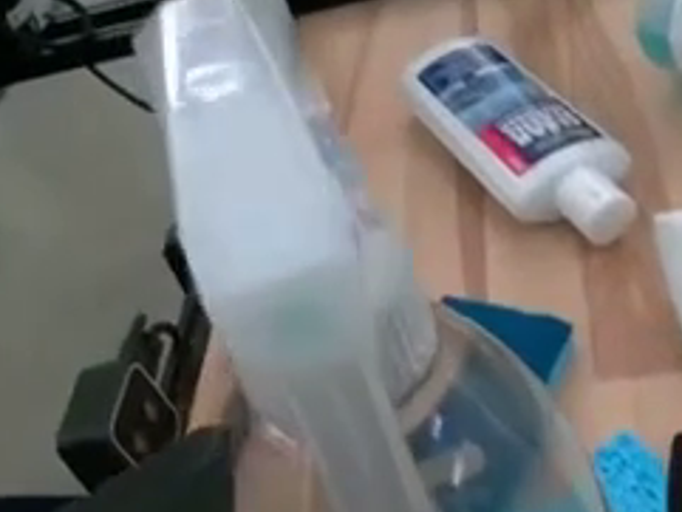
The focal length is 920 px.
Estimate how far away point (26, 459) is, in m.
1.624
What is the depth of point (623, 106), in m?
0.513
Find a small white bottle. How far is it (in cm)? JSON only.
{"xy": [541, 154], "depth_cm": 44.9}
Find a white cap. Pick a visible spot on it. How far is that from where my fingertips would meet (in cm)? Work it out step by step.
Where the fingertips would meet: at (458, 468), depth ≈ 10.9 cm
White cap: at (598, 207), depth ≈ 42.3 cm
Forward = object depth − fingertip depth = 42.3 − 10.9 = 31.4 cm
Right of the fingertips ≈ 9.5 cm
Down from the fingertips ≈ -6.6 cm
Straight-line distance = √(forward² + right² + down²) = √(31.4² + 9.5² + (-6.6)²) = 33.5 cm
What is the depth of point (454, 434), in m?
0.151
